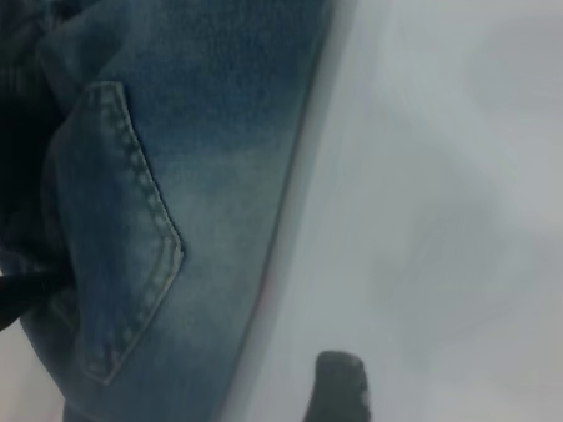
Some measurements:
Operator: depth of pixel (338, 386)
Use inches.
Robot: approximately 4 inches
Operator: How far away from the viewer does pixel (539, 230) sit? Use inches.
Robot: approximately 9 inches
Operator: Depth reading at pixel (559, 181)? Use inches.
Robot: approximately 9 inches
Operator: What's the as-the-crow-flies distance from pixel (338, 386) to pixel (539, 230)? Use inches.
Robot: approximately 6 inches
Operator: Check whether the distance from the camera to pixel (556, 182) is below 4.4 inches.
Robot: no
